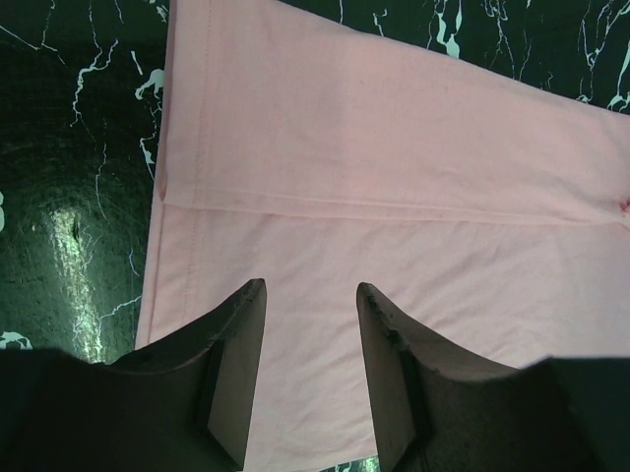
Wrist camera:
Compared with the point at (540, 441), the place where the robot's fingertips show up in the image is higher.
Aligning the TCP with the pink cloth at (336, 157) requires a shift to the right.
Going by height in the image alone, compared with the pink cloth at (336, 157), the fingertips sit lower.
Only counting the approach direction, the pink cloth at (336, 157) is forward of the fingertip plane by 11.9 cm.
